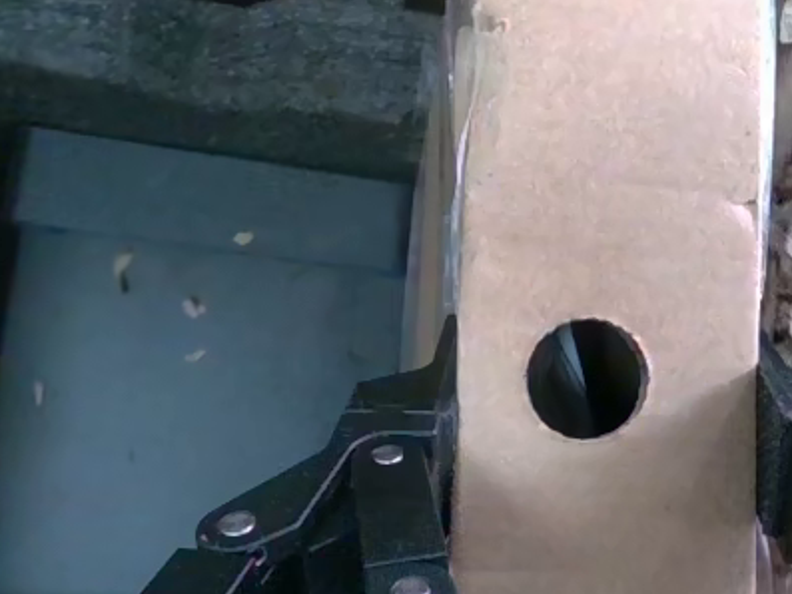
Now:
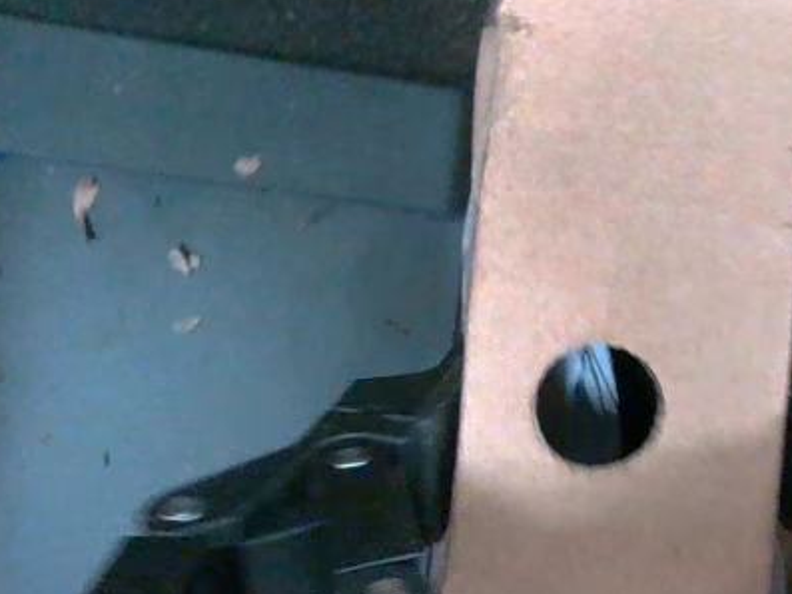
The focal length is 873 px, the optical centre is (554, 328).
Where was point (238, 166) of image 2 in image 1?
[237, 238]
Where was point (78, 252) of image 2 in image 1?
[115, 301]
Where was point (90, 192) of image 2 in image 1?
[127, 257]
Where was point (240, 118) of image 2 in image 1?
[238, 203]
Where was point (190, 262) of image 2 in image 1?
[198, 309]
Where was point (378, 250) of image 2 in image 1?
[340, 299]
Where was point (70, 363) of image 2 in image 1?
[107, 384]
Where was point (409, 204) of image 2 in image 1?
[362, 264]
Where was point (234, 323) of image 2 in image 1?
[231, 355]
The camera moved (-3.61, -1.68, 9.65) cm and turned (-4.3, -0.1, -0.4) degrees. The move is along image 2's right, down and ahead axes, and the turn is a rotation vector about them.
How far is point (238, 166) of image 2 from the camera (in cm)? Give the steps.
In image 1: (237, 238)
Lens distortion: small
Without the rotation = (237, 238) rotated by (4.3, 0.1, 0.4) degrees = (236, 169)
Disparity in y = 169 - 166 = 3 px, too small to triangulate
Estimated depth: about 27.0 cm
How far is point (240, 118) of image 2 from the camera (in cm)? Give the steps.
In image 1: (238, 203)
Lens distortion: small
Without the rotation = (238, 203) rotated by (4.3, 0.1, 0.4) degrees = (236, 133)
Disparity in y = 133 - 118 = 15 px
Pixels from centre = 133 - 328 = -195 px
Depth = (focal length * move down - pixels from centre * move ahead) / disparity = (873 * (-1.68) - (-195) * 9.65) / 15 = (-1466.64 - (-1881.75)) / 15 = 415.11 / 15 = 27.7 cm
